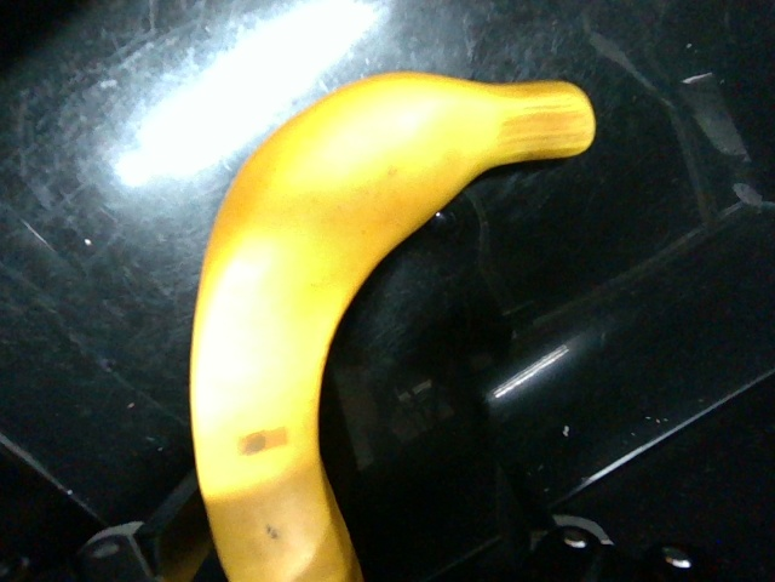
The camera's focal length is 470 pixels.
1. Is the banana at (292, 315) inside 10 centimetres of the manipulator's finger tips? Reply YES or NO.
YES
